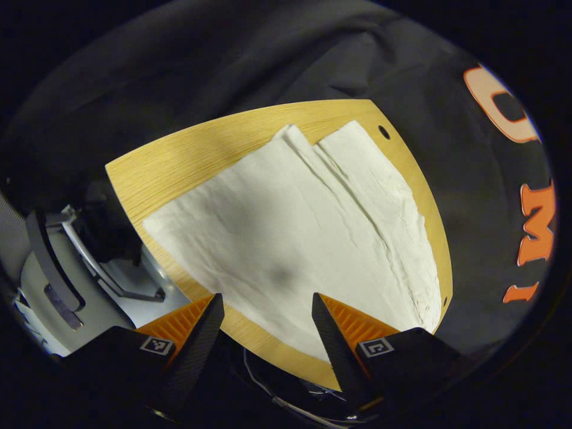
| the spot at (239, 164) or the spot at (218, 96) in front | The spot at (239, 164). |
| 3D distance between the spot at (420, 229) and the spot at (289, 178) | 43 centimetres. |
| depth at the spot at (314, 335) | 21 centimetres. |
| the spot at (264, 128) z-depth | 26 centimetres. |
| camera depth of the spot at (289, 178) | 26 centimetres. |
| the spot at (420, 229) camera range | 44 centimetres. |
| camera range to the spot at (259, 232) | 22 centimetres. |
